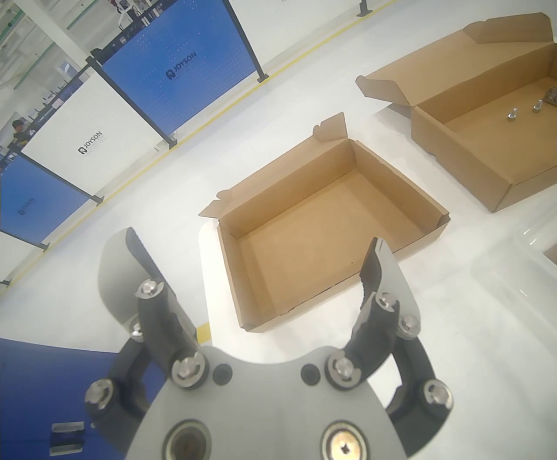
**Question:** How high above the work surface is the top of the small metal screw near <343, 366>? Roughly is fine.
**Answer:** The top of the small metal screw near <343, 366> is 27 cm above the work surface.

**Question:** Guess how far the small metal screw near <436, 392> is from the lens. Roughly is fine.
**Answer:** Measured from the camera, the small metal screw near <436, 392> is 6 cm away.

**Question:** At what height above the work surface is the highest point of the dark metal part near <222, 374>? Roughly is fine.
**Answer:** Measured up from the work surface, the highest point of the dark metal part near <222, 374> is at 28 cm.

